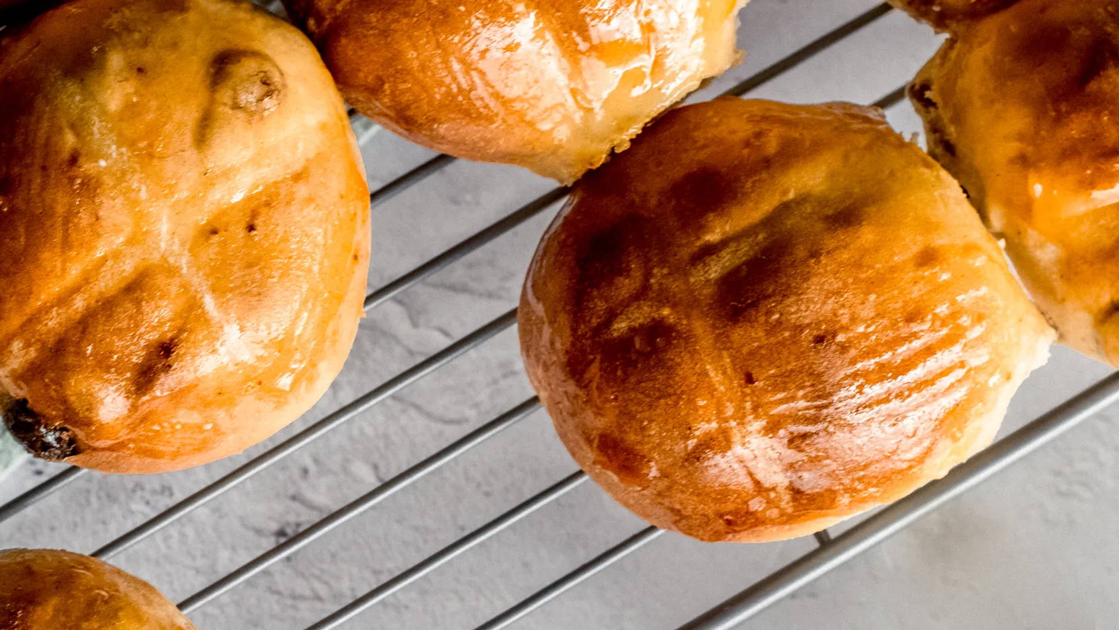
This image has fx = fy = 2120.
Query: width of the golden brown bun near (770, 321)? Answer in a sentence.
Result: I'd say 0.080m.
